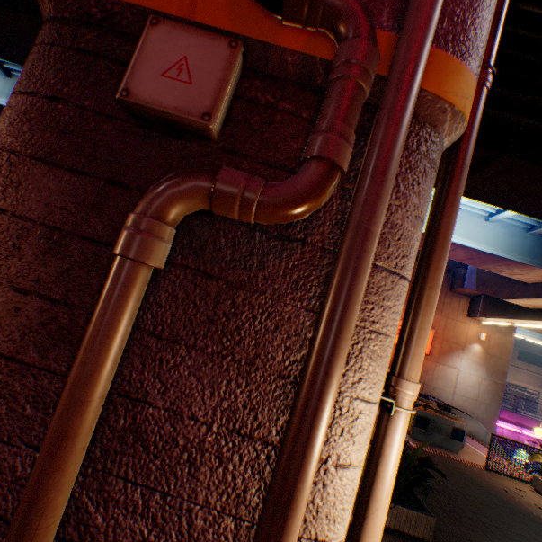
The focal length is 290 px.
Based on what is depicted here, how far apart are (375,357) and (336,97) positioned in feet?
4.94

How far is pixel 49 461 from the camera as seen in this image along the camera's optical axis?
4.25ft

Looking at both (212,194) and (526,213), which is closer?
(212,194)

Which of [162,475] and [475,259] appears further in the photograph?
[475,259]

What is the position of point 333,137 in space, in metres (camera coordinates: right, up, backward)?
(0.32, 0.70, -1.50)

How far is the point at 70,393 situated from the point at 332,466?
4.69 feet

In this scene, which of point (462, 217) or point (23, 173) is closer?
point (23, 173)

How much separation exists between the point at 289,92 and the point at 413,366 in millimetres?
2110

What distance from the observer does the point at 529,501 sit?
8204mm

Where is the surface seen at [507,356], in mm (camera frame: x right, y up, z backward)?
(15201, -5489, -18666)

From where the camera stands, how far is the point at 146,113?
1758 millimetres

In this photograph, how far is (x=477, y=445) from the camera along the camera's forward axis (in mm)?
12562

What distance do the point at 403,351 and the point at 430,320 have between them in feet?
1.05

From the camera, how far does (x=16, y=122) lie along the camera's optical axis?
1866 mm

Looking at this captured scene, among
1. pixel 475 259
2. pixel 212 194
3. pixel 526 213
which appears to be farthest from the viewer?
pixel 475 259

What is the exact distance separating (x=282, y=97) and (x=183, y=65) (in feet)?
2.08

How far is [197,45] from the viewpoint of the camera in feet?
5.69

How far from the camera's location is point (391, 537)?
4.75 meters

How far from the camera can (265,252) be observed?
1.77 m

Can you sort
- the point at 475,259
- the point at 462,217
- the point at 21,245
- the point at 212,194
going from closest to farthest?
the point at 212,194 < the point at 21,245 < the point at 462,217 < the point at 475,259

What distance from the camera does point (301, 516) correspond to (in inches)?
51.9

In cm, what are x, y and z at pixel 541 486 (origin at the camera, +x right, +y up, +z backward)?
(832, -663, -896)

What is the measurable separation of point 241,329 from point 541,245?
14963 mm
